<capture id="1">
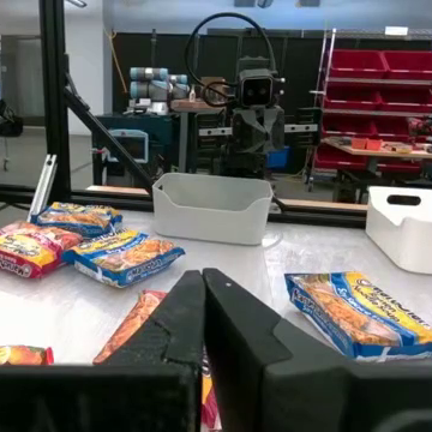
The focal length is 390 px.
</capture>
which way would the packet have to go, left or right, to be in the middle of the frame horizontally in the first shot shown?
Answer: left
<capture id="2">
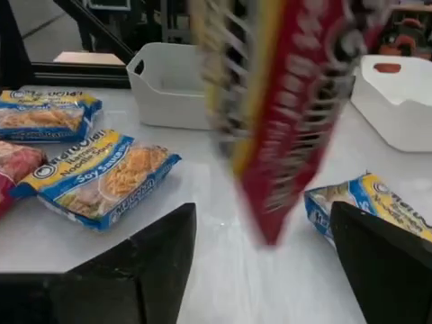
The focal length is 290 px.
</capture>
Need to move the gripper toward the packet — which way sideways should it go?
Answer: left
